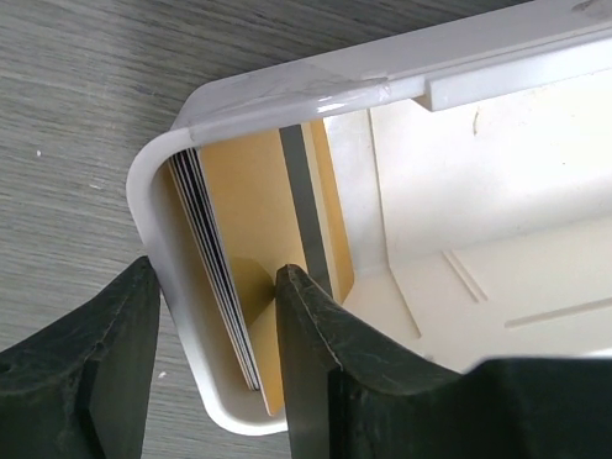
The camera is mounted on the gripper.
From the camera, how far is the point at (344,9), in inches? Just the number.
7
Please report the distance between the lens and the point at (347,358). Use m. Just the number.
0.08
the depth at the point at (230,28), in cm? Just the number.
16
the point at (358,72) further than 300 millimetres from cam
no
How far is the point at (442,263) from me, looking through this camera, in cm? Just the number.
21
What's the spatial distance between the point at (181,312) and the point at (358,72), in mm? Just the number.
74
